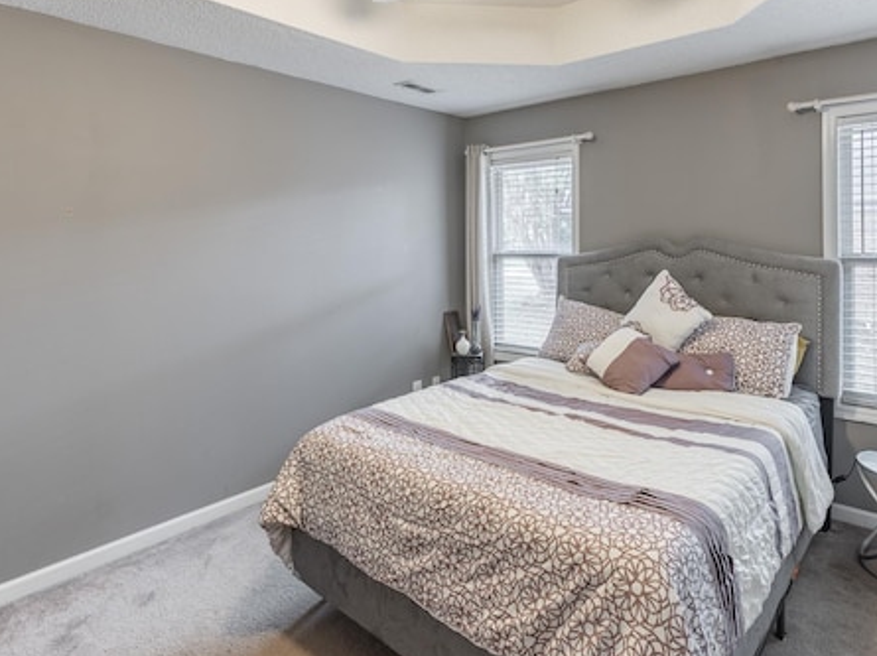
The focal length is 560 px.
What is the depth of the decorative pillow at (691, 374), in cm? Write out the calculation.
Endpoints: (656, 383), (735, 383)
Physical size ≈ 38.5 cm
Size in the image = 735 − 656 = 79 px
Depth = focal length × physical size ÷ size in the image = 560 × 38.5 ÷ 79 = 272.9 cm
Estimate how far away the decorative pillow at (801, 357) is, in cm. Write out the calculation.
Endpoints: (804, 336), (795, 377)
Physical size ≈ 21.8 cm
Size in the image = √((804 − 795)² + (377 − 336)²) = 42 px
Depth = focal length × physical size ÷ size in the image = 560 × 21.8 ÷ 42 = 290.7 cm
